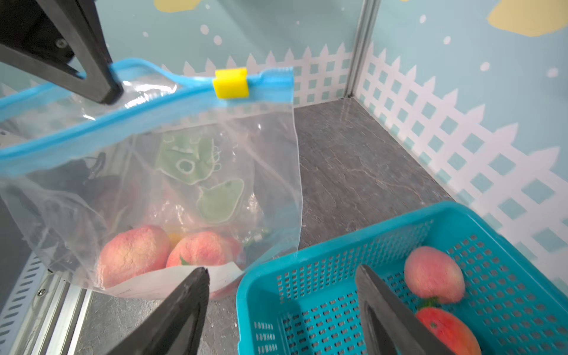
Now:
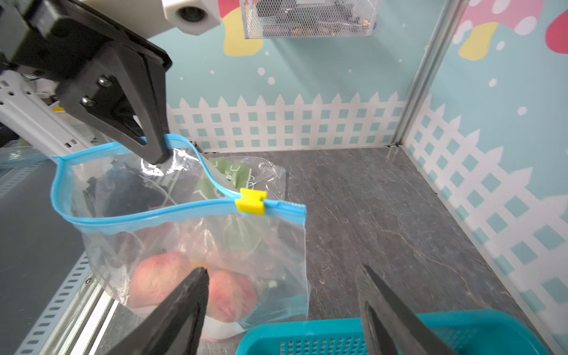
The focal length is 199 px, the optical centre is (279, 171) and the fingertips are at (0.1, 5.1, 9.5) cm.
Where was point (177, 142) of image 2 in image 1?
[129, 70]
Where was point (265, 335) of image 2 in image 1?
[262, 273]
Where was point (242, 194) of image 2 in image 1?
[219, 76]
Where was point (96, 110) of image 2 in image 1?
[2, 35]
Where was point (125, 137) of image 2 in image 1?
[54, 72]
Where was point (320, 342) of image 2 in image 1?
[313, 266]
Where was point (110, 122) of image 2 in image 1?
[25, 53]
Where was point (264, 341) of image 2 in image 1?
[262, 278]
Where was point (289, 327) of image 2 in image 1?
[282, 260]
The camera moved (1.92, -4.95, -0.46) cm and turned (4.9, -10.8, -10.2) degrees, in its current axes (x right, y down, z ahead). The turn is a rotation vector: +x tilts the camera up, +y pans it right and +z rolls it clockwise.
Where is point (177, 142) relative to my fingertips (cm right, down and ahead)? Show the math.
In image 1: (129, 70)
Lens distortion: small
Without the rotation = (129, 70) rotated by (-4.9, 10.8, 10.2) degrees = (201, 81)
Shift in y = 81 - 142 = -61 px
Pixels from centre = 81 - 171 = -90 px
Depth = (focal length * move down - pixels from centre * move ahead) / shift = (199 * (-4.95) - (-90) * (-0.46)) / (-61) = (-985.05 - 41.4) / (-61) = -1026.45 / (-61) = 16.8 cm
Right of the camera = (x - centre x) * depth / focal length = (177 - 279) * 16.8 / 199 = -8.6 cm
Down from the camera = (y - centre y) * depth / focal length = (142 - 171) * 16.8 / 199 = -2.4 cm
From the fingertips = (right, down, depth) - fingertips = (-8.6, -2.4, 16.8) - (0.1, 5.1, 9.5) = (-8.7, -7.5, 7.3) cm
If I closed now, would that point be between the fingertips? no
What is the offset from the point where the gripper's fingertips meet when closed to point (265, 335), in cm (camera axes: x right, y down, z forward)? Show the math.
In image 1: (262, 273)
Lens distortion: small, but non-square pixels can throw off triangulation
Depth by eye ~ 24.2 cm
Right of the camera ~ -1.8 cm
Down from the camera ~ 18.6 cm
From the fingertips = (right, down, depth) - fingertips = (-1.8, 18.6, 24.2) - (0.1, 5.1, 9.5) = (-1.9, 13.5, 14.7) cm
If I closed now, would that point be between the fingertips? no
